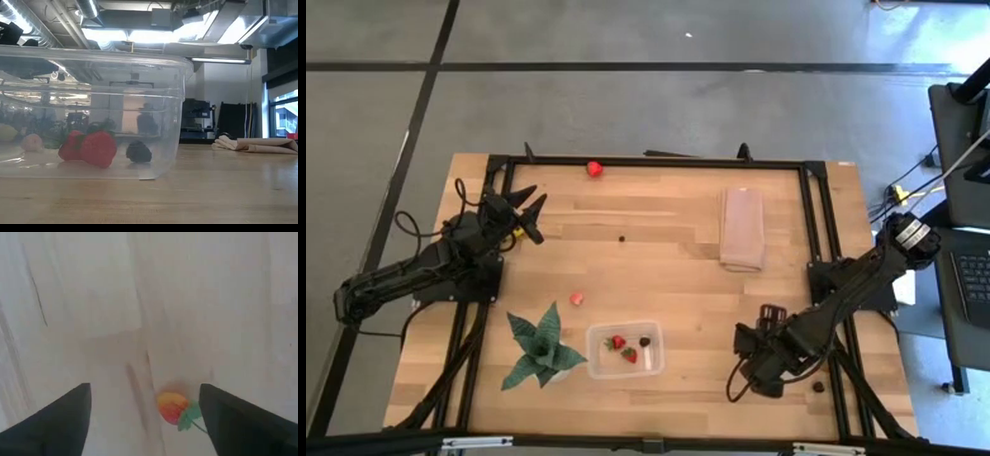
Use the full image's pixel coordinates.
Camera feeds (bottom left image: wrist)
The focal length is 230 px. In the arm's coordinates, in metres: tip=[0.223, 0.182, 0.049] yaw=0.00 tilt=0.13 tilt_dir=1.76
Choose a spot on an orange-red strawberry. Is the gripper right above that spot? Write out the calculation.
Orange-red strawberry: pixel (173, 408)
Spot straight below the gripper: (144, 362)
Gap right in the picture ≈ 0.021 m
Gap up in the picture ≈ -0.030 m
Picture right, in the arm's axes = (cos(yaw), sin(yaw)) = (cos(0.00), sin(0.00)) = (1.000, 0.000)
Picture up, in the arm's axes = (-sin(yaw), cos(yaw)) = (0.000, 1.000)
Move = gap right × picture right + gap up × picture up = 0.021 × (1.000, 0.000) + (-0.030) × (0.000, 1.000) = (0.021, -0.030) m
Goal = tip + move = (0.223, 0.182) + (0.021, -0.030) = (0.244, 0.152) m
Length of the move = √(0.021² + (-0.030)²) = 0.037 m
Lined up (within 0.02 m)? 0.037 ≥ 0.02, so no
